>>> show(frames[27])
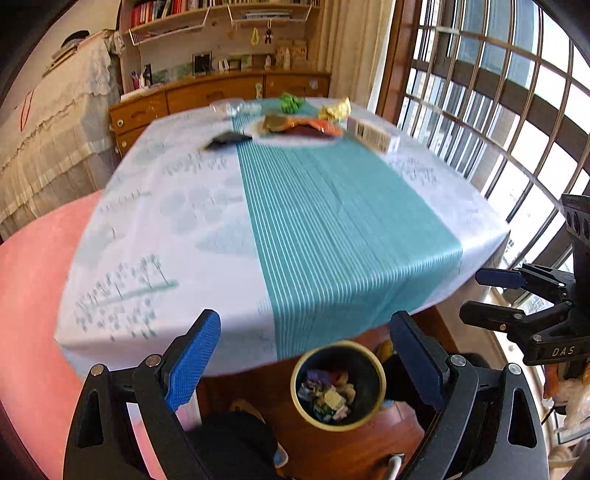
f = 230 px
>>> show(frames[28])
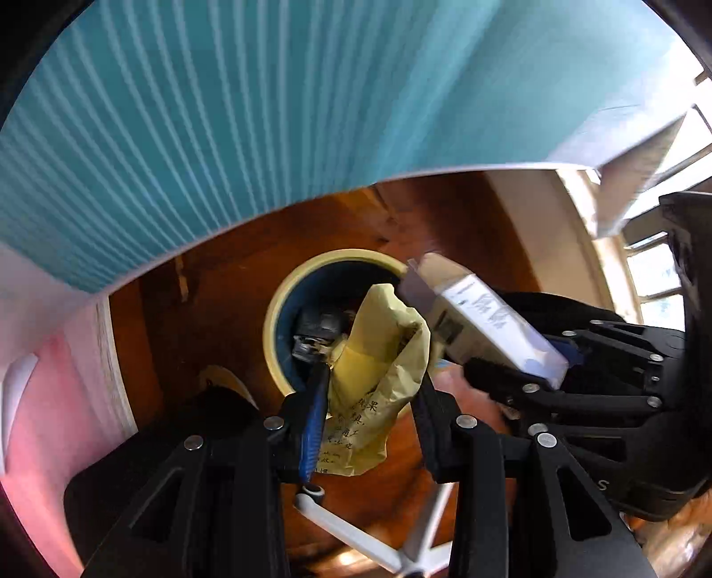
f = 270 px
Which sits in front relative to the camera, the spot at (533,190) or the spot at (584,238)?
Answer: the spot at (584,238)
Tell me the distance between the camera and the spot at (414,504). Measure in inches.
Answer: around 20.3 inches
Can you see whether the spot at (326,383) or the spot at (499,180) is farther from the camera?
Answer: the spot at (499,180)
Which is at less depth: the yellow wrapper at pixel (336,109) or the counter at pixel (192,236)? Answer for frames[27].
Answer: the counter
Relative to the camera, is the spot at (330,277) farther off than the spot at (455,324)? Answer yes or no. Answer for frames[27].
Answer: no
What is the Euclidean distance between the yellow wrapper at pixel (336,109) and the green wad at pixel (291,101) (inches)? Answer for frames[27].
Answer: around 4.3 inches
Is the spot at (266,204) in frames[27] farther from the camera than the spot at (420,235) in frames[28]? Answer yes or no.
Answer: no
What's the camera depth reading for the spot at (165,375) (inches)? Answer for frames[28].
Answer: around 18.3 inches
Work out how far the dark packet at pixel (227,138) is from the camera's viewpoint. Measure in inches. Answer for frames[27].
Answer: around 13.5 inches
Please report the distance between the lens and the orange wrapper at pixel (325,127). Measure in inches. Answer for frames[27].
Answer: around 14.9 inches
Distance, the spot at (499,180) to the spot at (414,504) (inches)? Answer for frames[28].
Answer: around 35.3 inches
